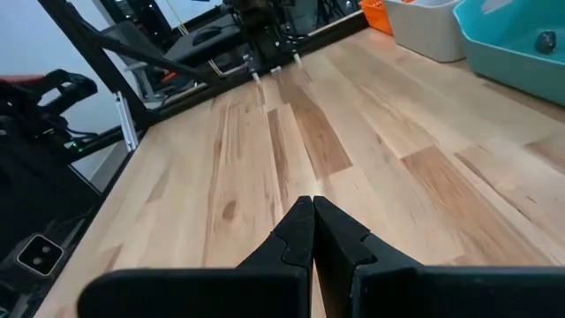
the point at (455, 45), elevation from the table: 2.6 centimeters
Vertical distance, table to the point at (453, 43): 3.0 centimeters
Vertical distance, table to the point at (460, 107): 0.0 centimeters
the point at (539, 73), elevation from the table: 3.6 centimeters
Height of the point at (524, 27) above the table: 2.1 centimeters
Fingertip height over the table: 12.7 centimeters
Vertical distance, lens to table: 20.4 centimeters
